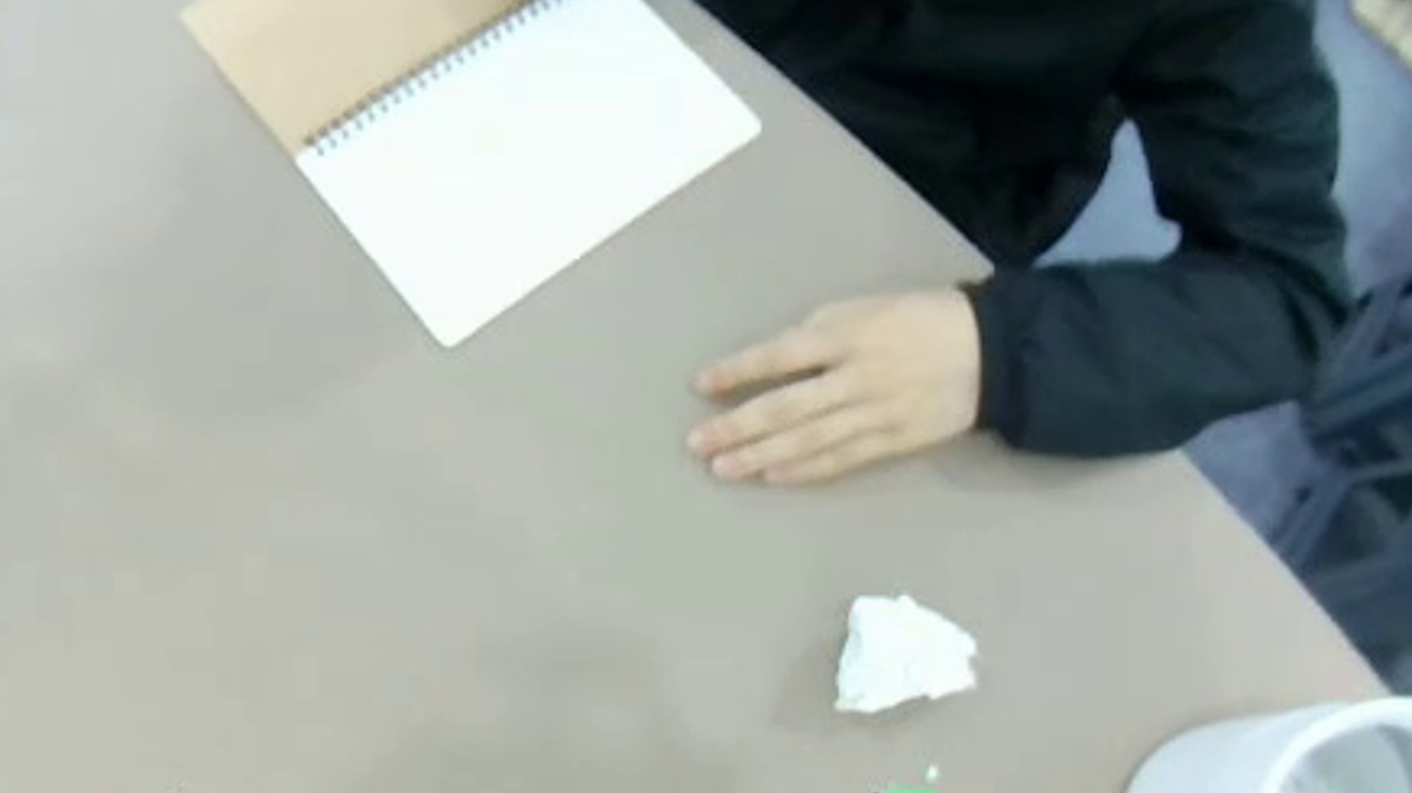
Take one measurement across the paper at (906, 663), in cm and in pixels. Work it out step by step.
True size ≈ 5.1 cm
Opposite edges: (906, 597), (906, 703)
Apparent size = 703 - 597 = 106 px
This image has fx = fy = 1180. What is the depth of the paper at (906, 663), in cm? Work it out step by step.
Depth = focal length · true size / apparent size = 1180 · 5.1 / 106 = 56.8 cm
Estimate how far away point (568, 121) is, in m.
0.601
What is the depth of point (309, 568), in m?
0.552
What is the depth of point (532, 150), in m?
0.597
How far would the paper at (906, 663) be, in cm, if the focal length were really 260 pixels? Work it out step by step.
Depth = focal length · true size / apparent size = 260 · 5.1 / 106 = 12.5 cm
